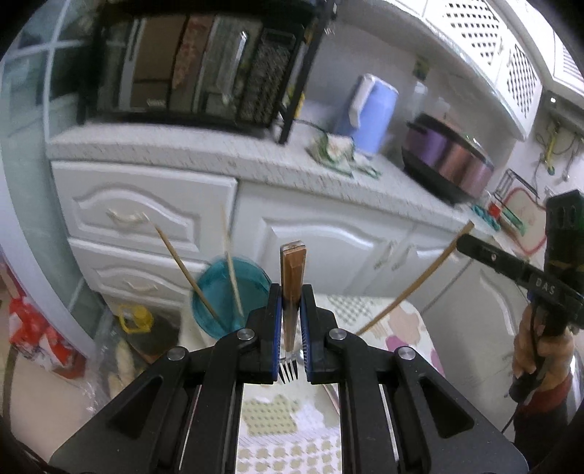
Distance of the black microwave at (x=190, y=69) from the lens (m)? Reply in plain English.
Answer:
Somewhere near 0.317m.
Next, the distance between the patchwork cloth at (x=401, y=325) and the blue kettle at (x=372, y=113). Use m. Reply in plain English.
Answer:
Around 0.588m.
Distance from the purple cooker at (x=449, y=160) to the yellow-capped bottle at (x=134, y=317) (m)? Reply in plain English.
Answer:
Estimated: 1.014m.
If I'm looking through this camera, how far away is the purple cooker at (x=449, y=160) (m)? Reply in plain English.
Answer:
It's roughly 0.537m from the lens.
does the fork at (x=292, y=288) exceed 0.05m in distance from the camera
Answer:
Yes.
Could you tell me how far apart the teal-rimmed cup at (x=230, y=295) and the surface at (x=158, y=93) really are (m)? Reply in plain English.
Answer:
I get 0.429m.
